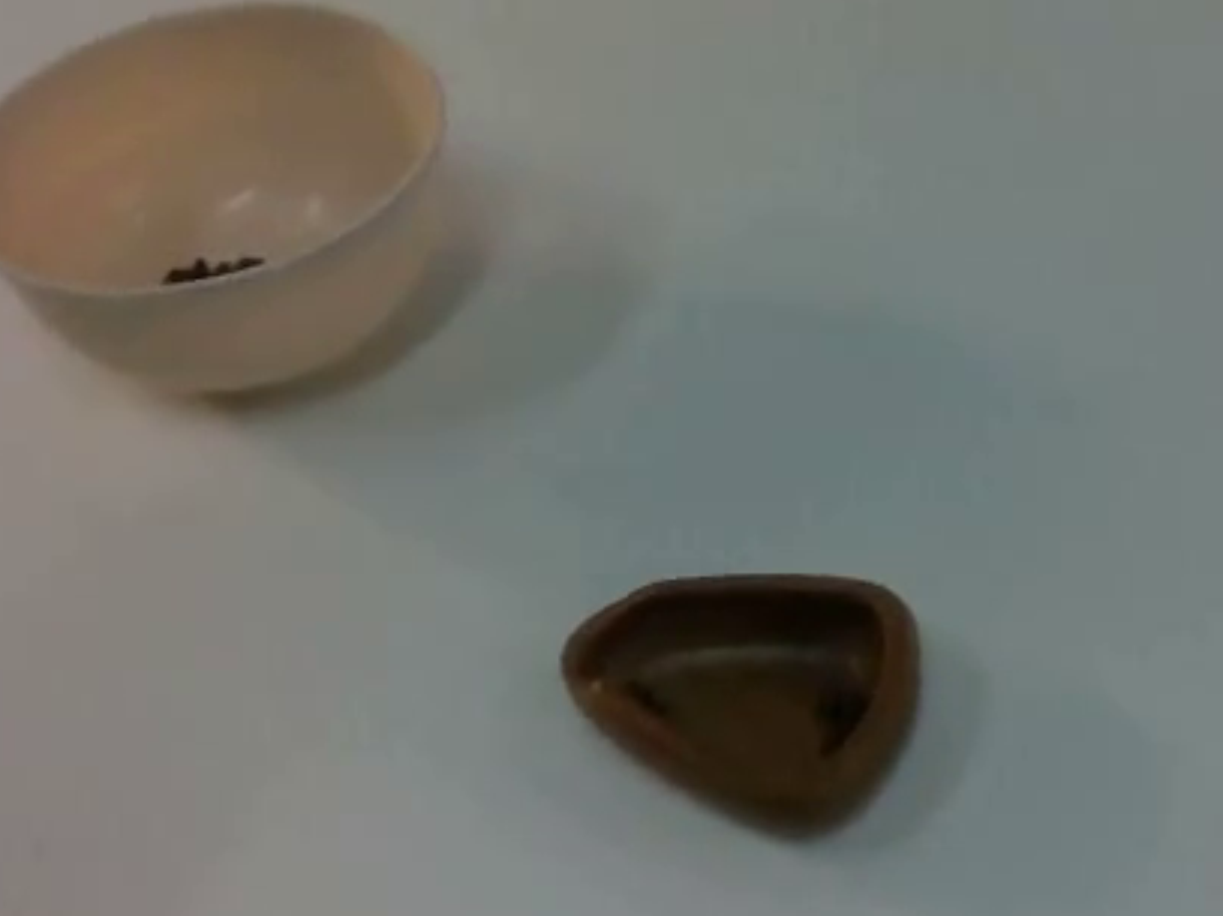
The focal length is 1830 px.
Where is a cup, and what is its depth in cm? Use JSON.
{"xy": [743, 698], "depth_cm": 48.7}
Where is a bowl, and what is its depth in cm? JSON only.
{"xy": [202, 190], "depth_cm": 61.6}
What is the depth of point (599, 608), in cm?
51.5
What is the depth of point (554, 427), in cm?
56.5
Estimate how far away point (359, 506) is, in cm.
54.6
